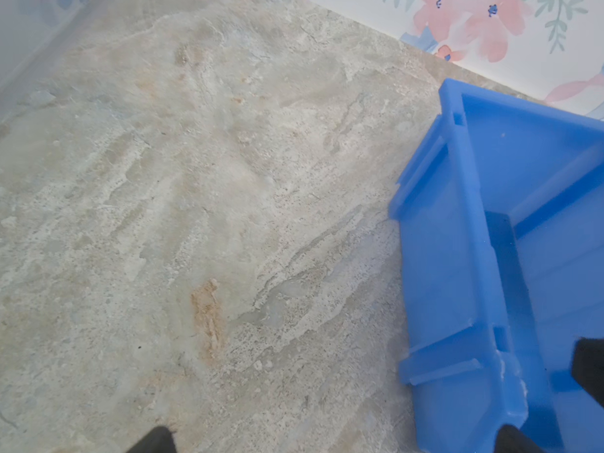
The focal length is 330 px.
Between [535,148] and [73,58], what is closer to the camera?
[535,148]

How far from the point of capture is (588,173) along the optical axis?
25.6 centimetres

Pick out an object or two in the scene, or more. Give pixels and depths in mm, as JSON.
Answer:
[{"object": "bin", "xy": [443, 269], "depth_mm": 205}]

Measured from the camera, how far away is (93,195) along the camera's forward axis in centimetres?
26.7

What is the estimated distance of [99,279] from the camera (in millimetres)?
238

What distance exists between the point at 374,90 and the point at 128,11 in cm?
26.3

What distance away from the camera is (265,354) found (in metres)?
0.229

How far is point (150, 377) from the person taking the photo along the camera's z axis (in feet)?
0.701

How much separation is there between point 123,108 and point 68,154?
0.191ft

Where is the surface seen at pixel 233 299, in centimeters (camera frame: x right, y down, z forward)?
(-4.9, 5.0, 24.5)

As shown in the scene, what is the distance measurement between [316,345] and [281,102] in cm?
22.8

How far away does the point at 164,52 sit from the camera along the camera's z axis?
0.349m

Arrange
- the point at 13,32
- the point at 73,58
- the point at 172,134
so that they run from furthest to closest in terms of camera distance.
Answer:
the point at 13,32 → the point at 73,58 → the point at 172,134

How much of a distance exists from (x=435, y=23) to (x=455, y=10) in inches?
1.04

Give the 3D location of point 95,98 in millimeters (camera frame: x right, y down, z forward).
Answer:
(-173, -100, 310)

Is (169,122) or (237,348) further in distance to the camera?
(169,122)

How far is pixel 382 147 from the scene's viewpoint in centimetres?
34.3

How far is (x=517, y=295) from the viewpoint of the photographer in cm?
28.7
